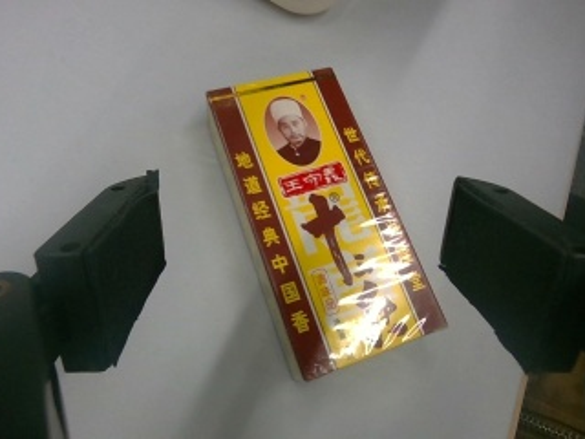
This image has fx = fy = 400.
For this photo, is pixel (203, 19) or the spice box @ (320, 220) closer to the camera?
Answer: the spice box @ (320, 220)
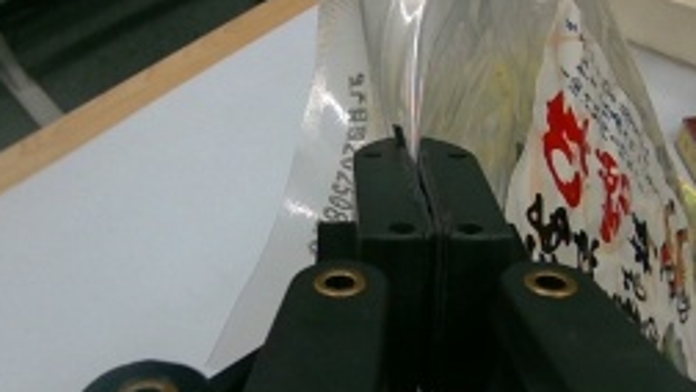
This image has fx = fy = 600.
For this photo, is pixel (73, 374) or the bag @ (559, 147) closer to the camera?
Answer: the bag @ (559, 147)
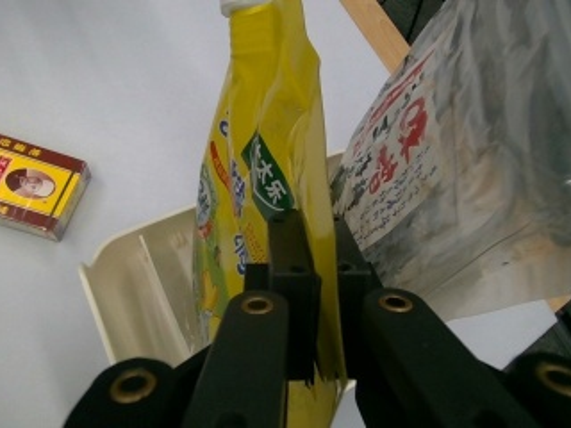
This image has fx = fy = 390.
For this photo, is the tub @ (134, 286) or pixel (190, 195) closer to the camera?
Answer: the tub @ (134, 286)
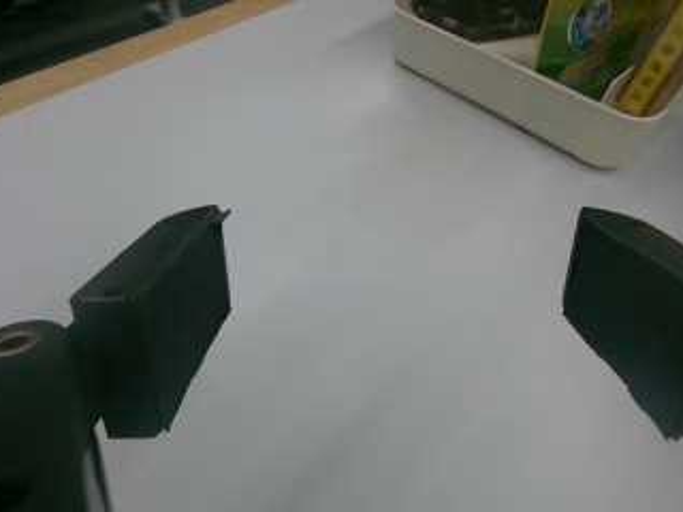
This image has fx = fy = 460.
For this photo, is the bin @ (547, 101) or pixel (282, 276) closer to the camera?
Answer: pixel (282, 276)
